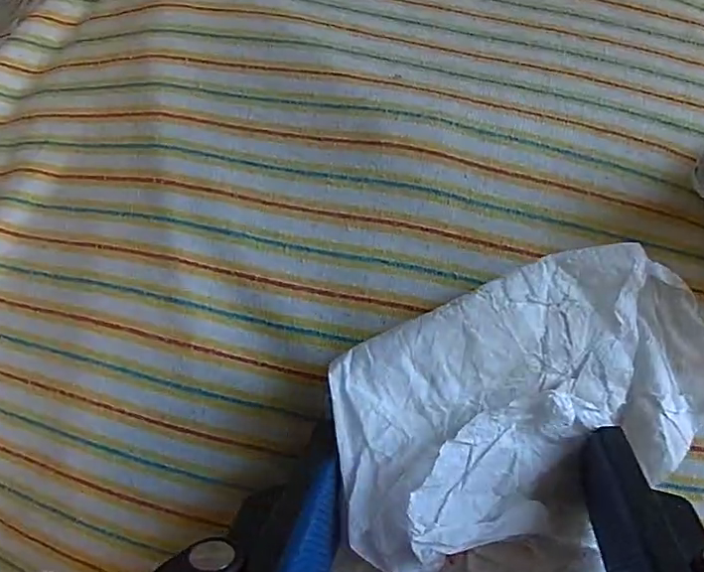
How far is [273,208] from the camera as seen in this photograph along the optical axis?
0.14 metres

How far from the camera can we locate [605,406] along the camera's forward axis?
0.339 feet

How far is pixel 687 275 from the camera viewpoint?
0.405 feet

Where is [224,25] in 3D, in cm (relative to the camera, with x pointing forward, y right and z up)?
(15.7, -3.7, 7.1)

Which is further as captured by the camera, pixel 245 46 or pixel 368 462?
pixel 245 46

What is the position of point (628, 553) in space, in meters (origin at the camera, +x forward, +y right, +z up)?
(0.076, 0.038, -0.039)

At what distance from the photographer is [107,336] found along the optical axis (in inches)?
5.28

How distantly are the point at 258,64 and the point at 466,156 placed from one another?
60 mm

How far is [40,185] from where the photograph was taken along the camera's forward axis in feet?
0.50

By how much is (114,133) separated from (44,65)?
48 mm

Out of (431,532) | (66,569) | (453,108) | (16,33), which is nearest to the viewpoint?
(431,532)

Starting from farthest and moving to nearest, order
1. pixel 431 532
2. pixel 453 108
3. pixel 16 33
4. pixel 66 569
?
pixel 16 33 > pixel 453 108 > pixel 66 569 > pixel 431 532

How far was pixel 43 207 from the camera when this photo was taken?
15.0 cm

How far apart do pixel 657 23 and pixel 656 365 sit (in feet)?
0.34

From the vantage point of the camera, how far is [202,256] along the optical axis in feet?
0.45

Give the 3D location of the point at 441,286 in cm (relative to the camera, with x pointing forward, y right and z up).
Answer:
(12.9, 1.9, 0.0)

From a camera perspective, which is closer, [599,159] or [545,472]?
[545,472]

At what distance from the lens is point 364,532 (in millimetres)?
100

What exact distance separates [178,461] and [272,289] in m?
0.04

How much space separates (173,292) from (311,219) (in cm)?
3.5

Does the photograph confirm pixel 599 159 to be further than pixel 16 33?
No

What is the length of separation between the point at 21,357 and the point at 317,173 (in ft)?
0.28

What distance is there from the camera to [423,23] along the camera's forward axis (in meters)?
0.15
